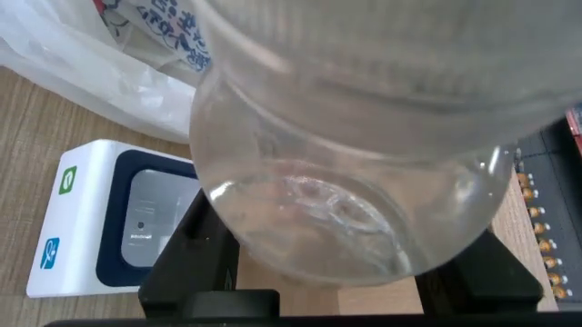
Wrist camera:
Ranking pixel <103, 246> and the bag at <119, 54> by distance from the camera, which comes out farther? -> The bag at <119, 54>
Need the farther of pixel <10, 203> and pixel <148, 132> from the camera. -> Pixel <148, 132>
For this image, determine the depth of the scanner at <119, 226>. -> 18.2 centimetres
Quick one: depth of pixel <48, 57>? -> 18.1 centimetres
